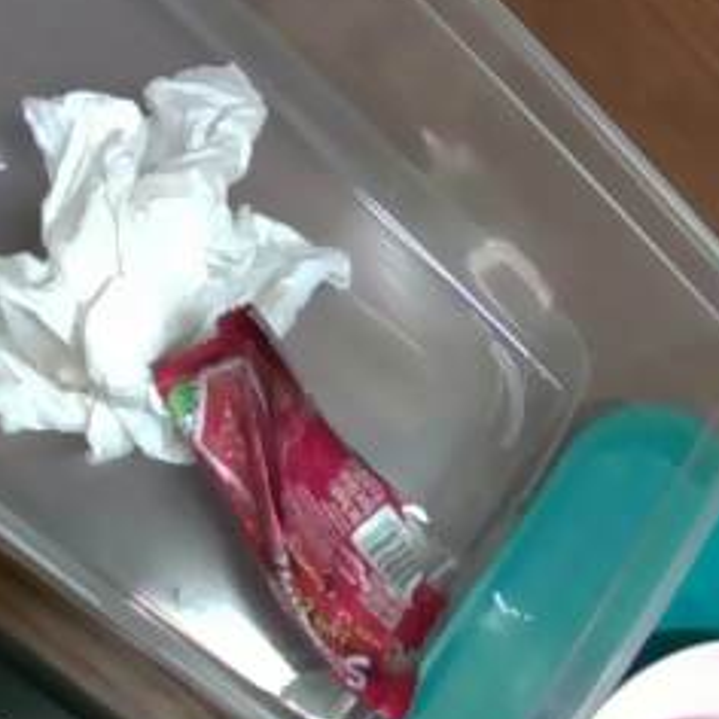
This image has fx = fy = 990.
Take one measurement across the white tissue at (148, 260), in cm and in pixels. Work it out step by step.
Physical span ≈ 12.5 cm
Edges: (89, 457), (207, 69)
Span in pixels = √((207 − 89)² + (457 − 69)²) = 406 px
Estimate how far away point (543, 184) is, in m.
0.307
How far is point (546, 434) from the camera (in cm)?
37.4
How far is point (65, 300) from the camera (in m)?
0.271
